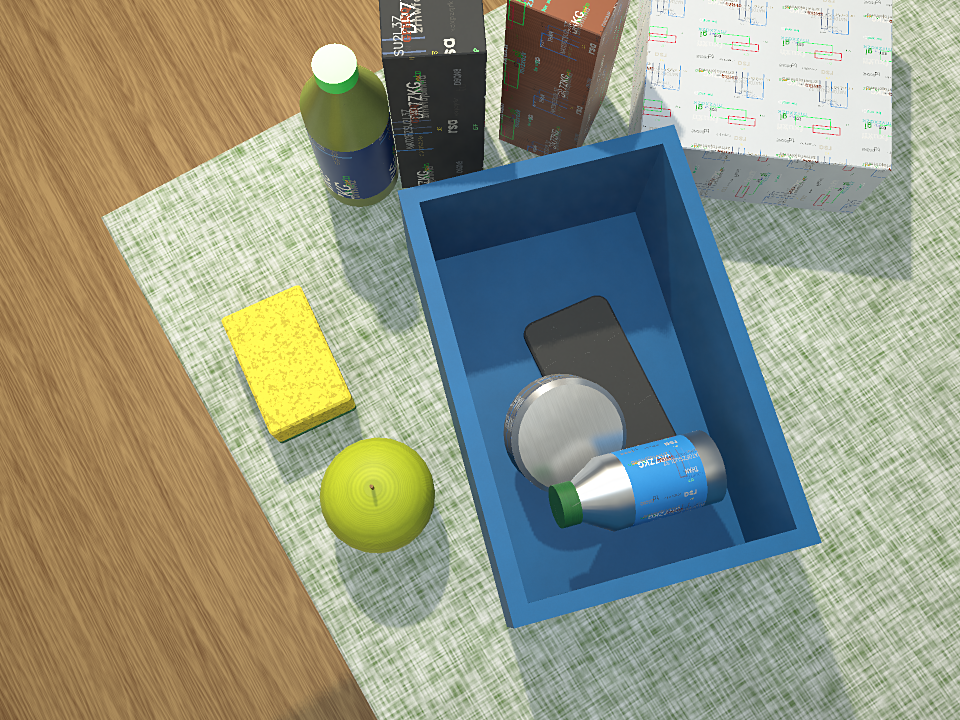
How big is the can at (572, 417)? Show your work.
True size: about 8.5 cm
Opposite edges: (509, 456), (611, 395)
Apparent size = sqrt((611 - 509)^2 + (456 - 395)^2) = 119 px
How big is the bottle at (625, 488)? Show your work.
True size: about 12.2 cm
Opposite edges: (551, 508), (723, 462)
Apparent size = sqrt((723 - 551)^2 + (508 - 462)^2) = 178 px
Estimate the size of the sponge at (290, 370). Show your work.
True size: about 10.4 cm
Opposite edges: (259, 302), (316, 427)
Apparent size = sqrt((316 - 259)^2 + (427 - 302)^2) = 137 px
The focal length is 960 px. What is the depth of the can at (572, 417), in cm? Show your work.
Distance from the camera = focal length * true size / apparent size = 960 * 8.5 / 119 = 68.6 cm
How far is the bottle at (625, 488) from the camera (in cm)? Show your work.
Distance from the camera = focal length * true size / apparent size = 960 * 12.2 / 178 = 65.8 cm
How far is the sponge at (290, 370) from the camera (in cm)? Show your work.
Distance from the camera = focal length * true size / apparent size = 960 * 10.4 / 137 = 72.9 cm
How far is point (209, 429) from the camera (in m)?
1.472
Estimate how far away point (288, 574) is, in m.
1.417
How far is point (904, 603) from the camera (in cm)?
70.9
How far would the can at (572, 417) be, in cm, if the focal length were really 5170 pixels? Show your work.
Distance from the camera = focal length * true size / apparent size = 5170 * 8.5 / 119 = 369.3 cm
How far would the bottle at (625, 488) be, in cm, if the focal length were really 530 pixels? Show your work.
Distance from the camera = focal length * true size / apparent size = 530 * 12.2 / 178 = 36.3 cm
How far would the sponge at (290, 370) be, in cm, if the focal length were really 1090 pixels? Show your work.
Distance from the camera = focal length * true size / apparent size = 1090 * 10.4 / 137 = 82.7 cm
